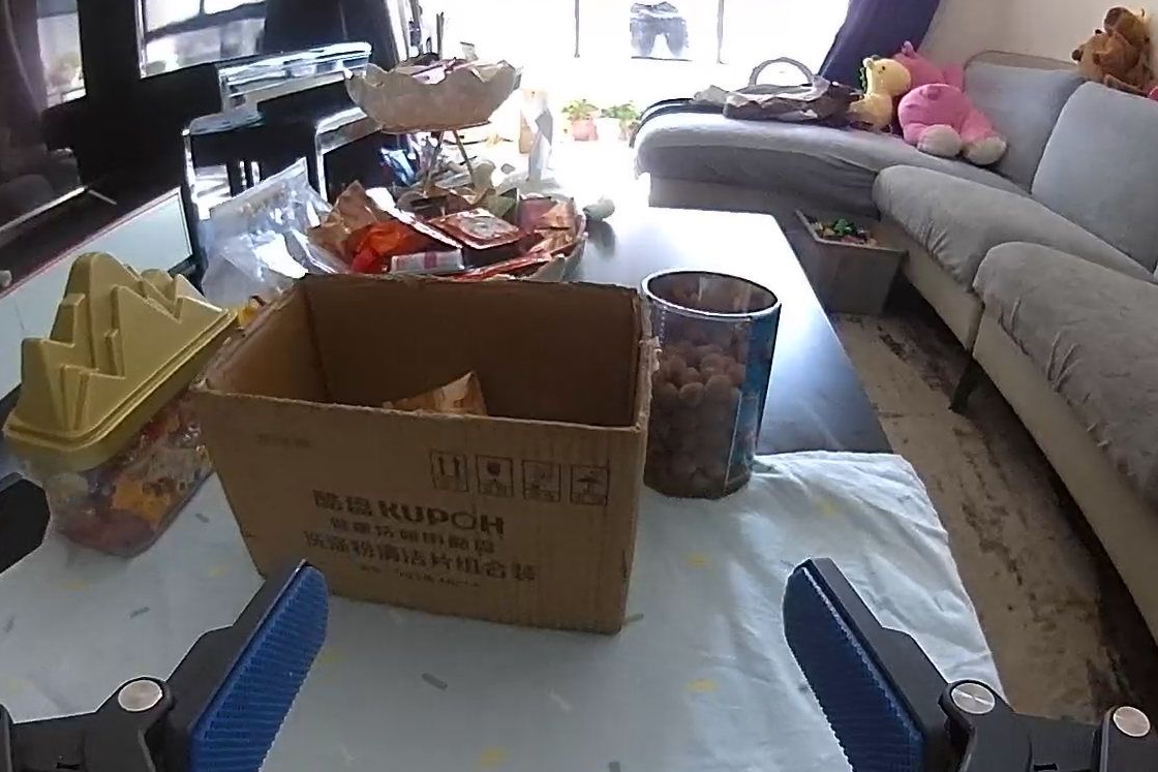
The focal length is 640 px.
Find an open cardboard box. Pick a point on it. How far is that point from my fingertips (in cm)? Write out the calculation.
Where the fingertips would meet: pixel (561, 558), depth ≈ 12.9 cm
Open cardboard box: pixel (445, 488), depth ≈ 29.1 cm
Ahead = object depth - fingertip depth = 29.1 - 12.9 = 16.2 cm
Right of the fingertips ≈ -5.3 cm
Down from the fingertips ≈ 1.3 cm
Total distance = √(ahead² + right² + down²) = √(16.2² + (-5.3)² + 1.3²) = 17.1 cm
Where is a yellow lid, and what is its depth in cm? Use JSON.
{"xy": [119, 374], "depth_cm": 36.4}
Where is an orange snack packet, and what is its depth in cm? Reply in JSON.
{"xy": [450, 395], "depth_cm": 41.6}
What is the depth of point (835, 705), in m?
0.09
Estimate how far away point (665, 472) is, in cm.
44.0
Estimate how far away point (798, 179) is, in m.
1.73
